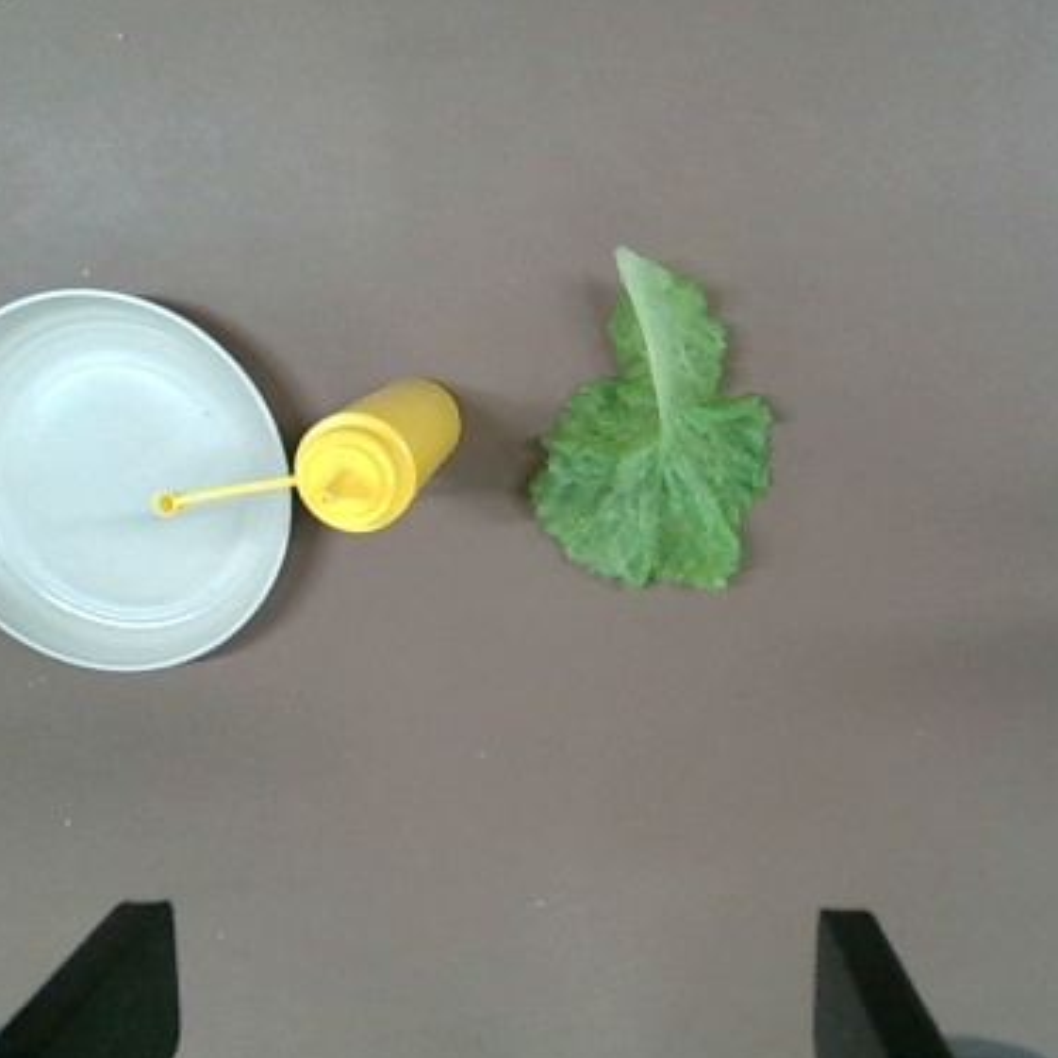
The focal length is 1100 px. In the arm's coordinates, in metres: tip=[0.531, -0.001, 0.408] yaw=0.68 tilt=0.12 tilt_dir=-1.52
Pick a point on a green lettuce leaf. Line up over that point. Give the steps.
Green lettuce leaf: pixel (649, 476)
Spot straight below the gripper: (605, 488)
Gap right in the image ≈ 0.021 m
Gap up in the image ≈ 0.007 m
Image right, in the arm's axes = (cos(yaw), sin(yaw)) = (cos(0.68), sin(0.68)) = (0.778, 0.629)
Image up, in the arm's axes = (-sin(yaw), cos(yaw)) = (-0.629, 0.778)
Move = gap right × image right + gap up × image up = 0.021 × (0.778, 0.629) + 0.007 × (-0.629, 0.778) = (0.012, 0.019) m
Target = tip + move = (0.531, -0.001) + (0.012, 0.019) = (0.543, 0.018) m
Length of the move = √(0.012² + 0.019²) = 0.022 m
Lined up before moving (within 0.02 m)? 0.022 ≥ 0.02, so no
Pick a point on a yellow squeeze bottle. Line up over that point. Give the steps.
Yellow squeeze bottle: pixel (366, 459)
Spot straight below the gripper: (605, 488)
Gap right in the image ≈ -0.085 m
Gap up in the image ≈ 0.035 m
Image right, in the arm's axes = (cos(yaw), sin(yaw)) = (cos(0.68), sin(0.68)) = (0.778, 0.629)
Image up, in the arm's axes = (-sin(yaw), cos(yaw)) = (-0.629, 0.778)
Move = gap right × image right + gap up × image up = -0.085 × (0.778, 0.629) + 0.035 × (-0.629, 0.778) = (-0.088, -0.026) m
Target = tip + move = (0.531, -0.001) + (-0.088, -0.026) = (0.443, -0.027) m
Length of the move = √((-0.088)² + (-0.026)²) = 0.092 m
Lined up before moving (within 0.02 m)? 0.092 ≥ 0.02, so no
